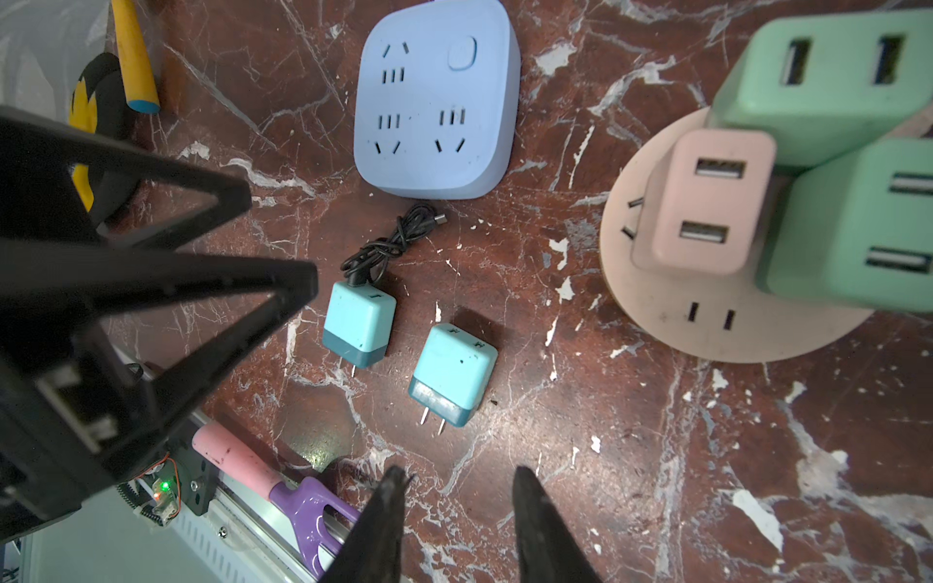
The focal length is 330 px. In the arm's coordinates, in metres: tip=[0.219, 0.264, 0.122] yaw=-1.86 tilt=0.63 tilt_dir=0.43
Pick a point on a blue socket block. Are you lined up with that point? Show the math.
Blue socket block: pixel (458, 359)
Going straight down, the gripper lands at: (533, 381)
Offset right in the picture ≈ -0.037 m
Offset up in the picture ≈ 0.014 m
Picture right, in the arm's axes = (cos(yaw), sin(yaw)) = (cos(-1.86), sin(-1.86)) = (-0.285, -0.958)
Picture up, in the arm's axes = (-sin(yaw), cos(yaw)) = (0.958, -0.285)
Move = offset right × picture right + offset up × picture up = -0.037 × (-0.285, -0.958) + 0.014 × (0.958, -0.285) = (0.024, 0.031) m
Goal = tip + move = (0.219, 0.264) + (0.024, 0.031) = (0.243, 0.295) m
Distance to move = √(0.024² + 0.031²) = 0.039 m
Lined up (within 0.02 m)? 0.039 ≥ 0.02, so no
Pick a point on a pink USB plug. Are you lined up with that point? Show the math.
Pink USB plug: pixel (707, 183)
Going straight down, the gripper lands at: (533, 381)
Offset right in the picture ≈ 0.069 m
Offset up in the picture ≈ 0.081 m
Picture right, in the arm's axes = (cos(yaw), sin(yaw)) = (cos(-1.86), sin(-1.86)) = (-0.285, -0.958)
Picture up, in the arm's axes = (-sin(yaw), cos(yaw)) = (0.958, -0.285)
Move = offset right × picture right + offset up × picture up = 0.069 × (-0.285, -0.958) + 0.081 × (0.958, -0.285) = (0.058, -0.089) m
Goal = tip + move = (0.219, 0.264) + (0.058, -0.089) = (0.277, 0.175) m
Distance to move = √(0.058² + (-0.089)²) = 0.106 m
Lined up (within 0.02 m)? 0.106 ≥ 0.02, so no
